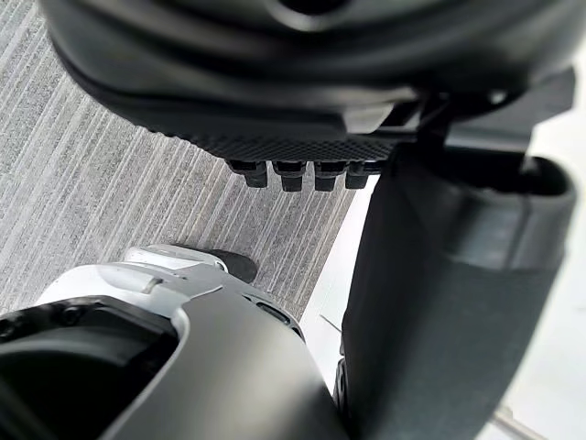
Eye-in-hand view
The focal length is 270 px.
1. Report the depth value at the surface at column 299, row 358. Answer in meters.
It's roughly 0.089 m from the lens.
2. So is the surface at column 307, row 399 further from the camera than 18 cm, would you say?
No.
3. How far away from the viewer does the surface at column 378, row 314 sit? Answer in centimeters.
Maybe 5.9 cm.
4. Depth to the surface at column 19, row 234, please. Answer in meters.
Estimated at 0.532 m.
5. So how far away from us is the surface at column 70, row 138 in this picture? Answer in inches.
Roughly 21.7 in from the viewpoint.
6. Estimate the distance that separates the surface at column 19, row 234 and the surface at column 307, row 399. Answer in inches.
Around 28.8 in.
